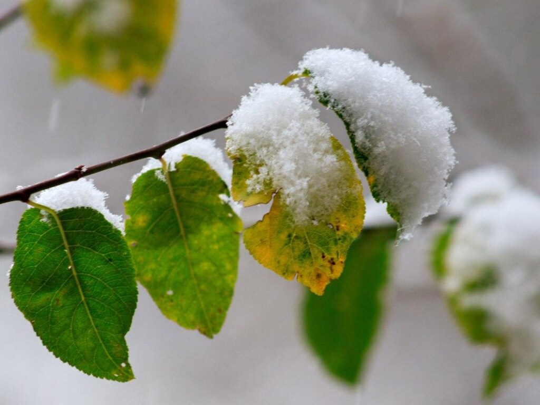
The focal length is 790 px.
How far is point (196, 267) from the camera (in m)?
0.238
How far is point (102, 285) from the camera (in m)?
0.216
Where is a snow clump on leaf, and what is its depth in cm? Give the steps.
Position in the image: (387, 129)
Endpoints: (328, 48), (437, 209)
Span in the image = √((437 − 328)² + (209 − 48)²) = 194 px
True span ≈ 5.0 cm
Distance = focal length × true span ÷ span in the image = 790 × 5.0 ÷ 194 = 20.4 cm
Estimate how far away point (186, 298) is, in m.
0.239
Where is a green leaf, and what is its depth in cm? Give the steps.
Position in the image: (185, 243)
Endpoints: (175, 165), (204, 334)
Span in the image = √((204 − 175)² + (334 − 165)²) = 171 px
True span ≈ 5.1 cm
Distance = focal length × true span ÷ span in the image = 790 × 5.1 ÷ 171 = 23.6 cm
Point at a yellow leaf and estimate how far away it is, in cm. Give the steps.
Position in the image: (311, 238)
Endpoints: (270, 268), (360, 192)
Span in the image = √((360 − 270)² + (268 − 192)²) = 118 px
True span ≈ 3.1 cm
Distance = focal length × true span ÷ span in the image = 790 × 3.1 ÷ 118 = 20.8 cm
